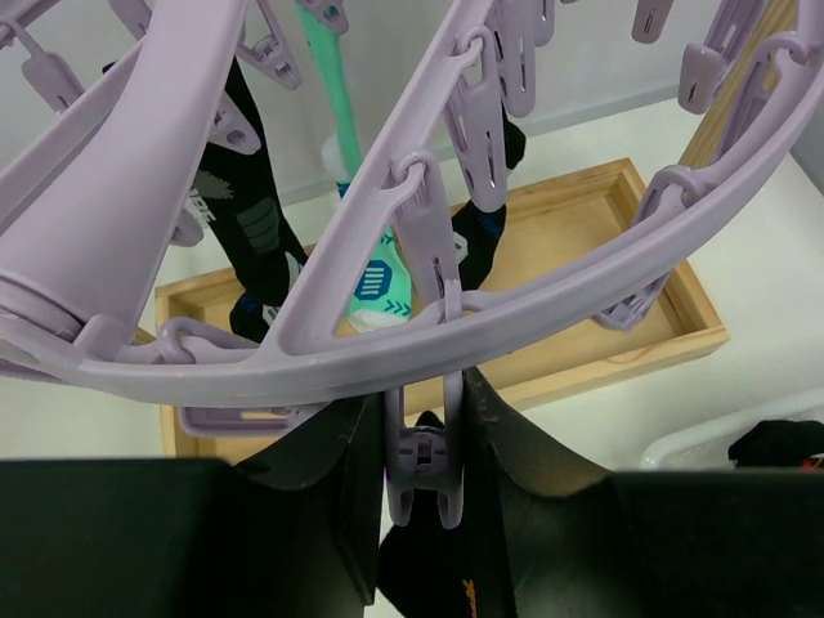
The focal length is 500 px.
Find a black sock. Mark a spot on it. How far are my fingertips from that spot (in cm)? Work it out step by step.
Where the fingertips would meet: at (421, 374), depth ~ 14.9 cm
Black sock: at (236, 198), depth ~ 38.2 cm
Ahead = object depth - fingertip depth = 38.2 - 14.9 = 23.3 cm
Right of the fingertips ~ -14.0 cm
Down from the fingertips ~ -10.4 cm
Distance = sqrt(ahead**2 + right**2 + down**2) = sqrt(23.3**2 + (-14.0)**2 + (-10.4)**2) = 29.1 cm
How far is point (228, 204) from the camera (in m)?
0.382
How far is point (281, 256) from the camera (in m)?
0.462
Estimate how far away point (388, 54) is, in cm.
54.3
